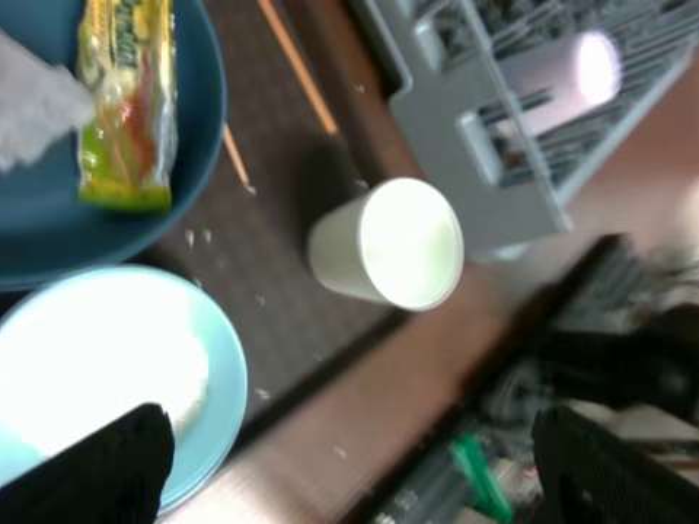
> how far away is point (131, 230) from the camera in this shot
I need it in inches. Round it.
Somewhere near 9in.
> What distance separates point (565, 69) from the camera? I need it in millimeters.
I'd say 349mm.
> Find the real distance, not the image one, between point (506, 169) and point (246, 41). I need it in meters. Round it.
They're about 0.20m apart.
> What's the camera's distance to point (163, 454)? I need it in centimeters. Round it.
About 10cm.
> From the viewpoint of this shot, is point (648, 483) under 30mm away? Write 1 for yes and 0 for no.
0
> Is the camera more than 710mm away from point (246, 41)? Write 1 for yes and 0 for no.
0
